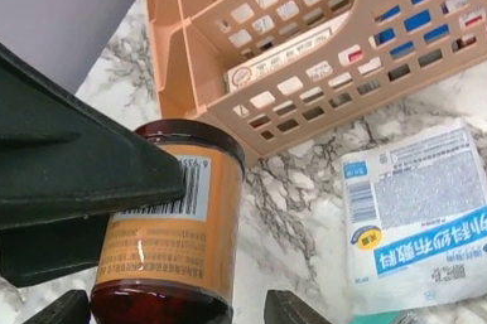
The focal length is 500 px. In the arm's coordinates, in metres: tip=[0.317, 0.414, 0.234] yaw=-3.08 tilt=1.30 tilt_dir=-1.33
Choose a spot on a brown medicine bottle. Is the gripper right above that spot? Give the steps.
Brown medicine bottle: pixel (162, 308)
Going straight down, the gripper lands at: (176, 298)
Offset right in the picture ≈ 0.002 m
Offset up in the picture ≈ -0.005 m
Picture right, in the arm's axes = (cos(yaw), sin(yaw)) = (cos(-3.08), sin(-3.08)) = (-0.998, -0.062)
Picture up, in the arm's axes = (-sin(yaw), cos(yaw)) = (0.062, -0.998)
Move = offset right * picture right + offset up * picture up = 0.002 * (-0.998, -0.062) + (-0.005) * (0.062, -0.998) = (-0.002, 0.005) m
Target = tip + move = (0.317, 0.414) + (-0.002, 0.005) = (0.315, 0.419) m
Length of the move = sqrt((-0.002)^2 + 0.005^2) = 0.005 m
Lined up (within 0.02 m)? 0.005 < 0.02, so yes
